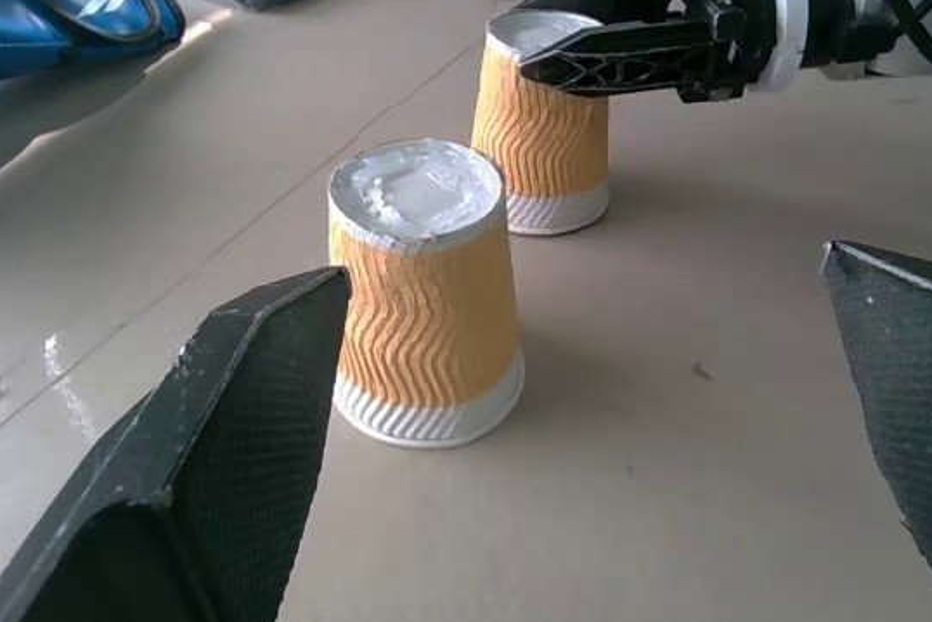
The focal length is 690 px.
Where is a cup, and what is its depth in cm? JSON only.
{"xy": [430, 375], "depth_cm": 21.4}
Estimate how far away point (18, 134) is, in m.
0.364
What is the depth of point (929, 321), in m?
0.076
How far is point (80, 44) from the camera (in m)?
0.379
